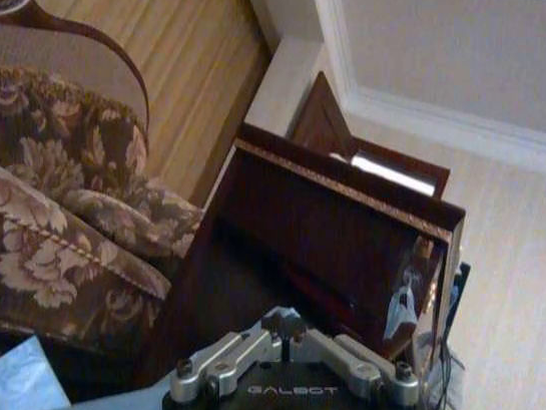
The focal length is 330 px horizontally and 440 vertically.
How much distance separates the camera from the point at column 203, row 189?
3.391 m

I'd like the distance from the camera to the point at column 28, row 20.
1.400 m

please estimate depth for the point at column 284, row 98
2.931 m

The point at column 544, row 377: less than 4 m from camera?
yep

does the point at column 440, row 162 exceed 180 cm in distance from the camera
yep

